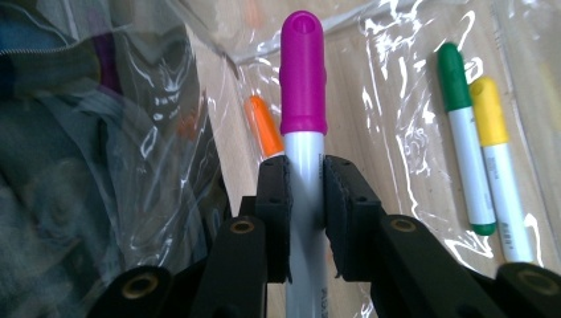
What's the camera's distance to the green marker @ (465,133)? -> 194 millimeters.
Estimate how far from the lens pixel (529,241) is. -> 202 millimeters.
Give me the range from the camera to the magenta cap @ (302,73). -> 105 millimeters.
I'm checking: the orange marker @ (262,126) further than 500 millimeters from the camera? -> No.
